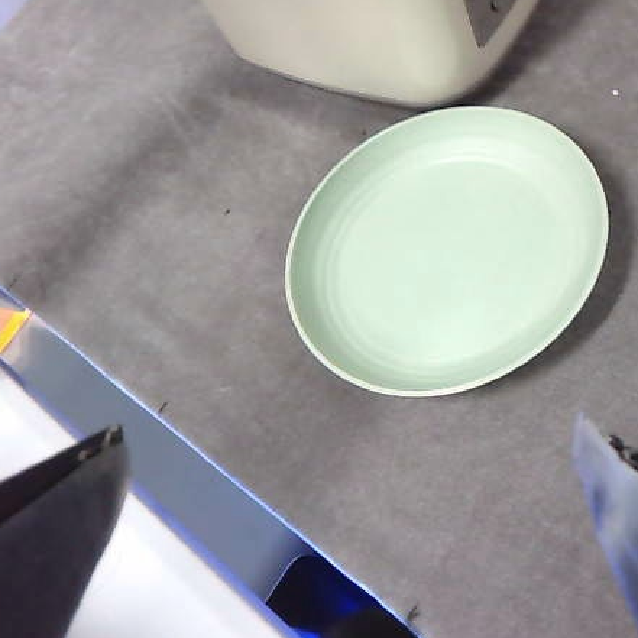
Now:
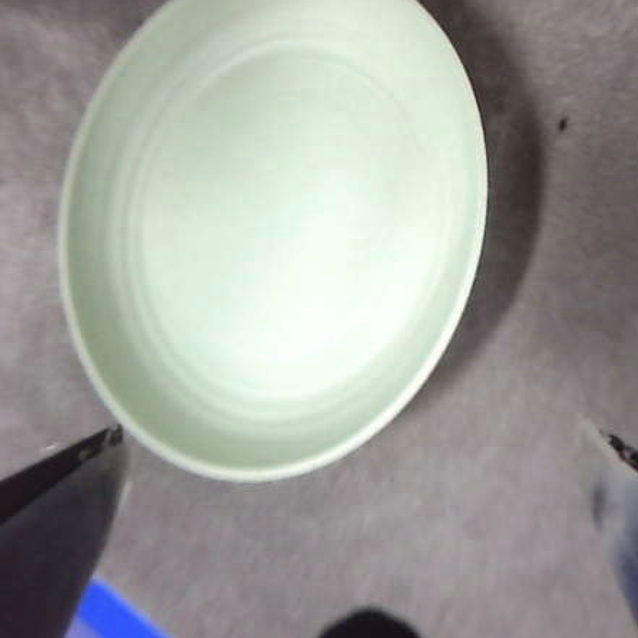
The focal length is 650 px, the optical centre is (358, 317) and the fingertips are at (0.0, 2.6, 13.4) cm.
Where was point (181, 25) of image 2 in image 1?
[403, 136]
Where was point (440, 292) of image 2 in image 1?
[561, 304]
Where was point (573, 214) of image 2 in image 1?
out of view
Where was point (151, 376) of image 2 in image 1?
[333, 338]
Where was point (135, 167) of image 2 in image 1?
[348, 211]
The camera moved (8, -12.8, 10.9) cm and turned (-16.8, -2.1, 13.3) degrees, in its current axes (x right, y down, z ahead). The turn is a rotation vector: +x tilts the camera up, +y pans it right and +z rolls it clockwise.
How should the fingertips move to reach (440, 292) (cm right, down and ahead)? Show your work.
Same point in image 1: (561, 304)
Lens distortion: small
With the camera's turn undone = (561, 304) rotated by (16.8, 2.1, -13.3) degrees = (569, 52)
Parallax in y = 52 - 292 = -240 px
Pixels from centre = 52 - 317 = -265 px
Depth = (focal length * move down - pixels from centre * move ahead) / parallax = (650 * (-12.8) - (-265) * 10.9) / (-240) = (-8320 - (-2888.5)) / (-240) = -5431.5 / (-240) = 22.6 cm
Right of the camera = (x - centre x) * depth / focal length = (440 - 358) * 22.6 / 650 = 2.9 cm
Down from the camera = (y - centre y) * depth / focal length = (292 - 317) * 22.6 / 650 = -0.9 cm
Offset = (right, down, depth) - fingertips = (2.9, -0.9, 22.6) - (0.0, 2.6, 13.4) = (2.9, -3.5, 9.2) cm
Is that point where the fingertips would close? no
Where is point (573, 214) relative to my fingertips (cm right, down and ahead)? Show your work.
Same point in image 1: out of view, so can't triangulate
Depth by eye: about 21.7 cm
Right of the camera = (x - centre x) * depth / focal length = (573 - 358) * 21.7 / 650 = 7.2 cm
Down from the camera = (y - centre y) * depth / focal length = (214 - 317) * 21.7 / 650 = -3.4 cm
Offset = (right, down, depth) - fingertips = (7.2, -3.4, 21.7) - (0.0, 2.6, 13.4) = (7.2, -6.0, 8.3) cm
Is that point where the fingertips would close? no
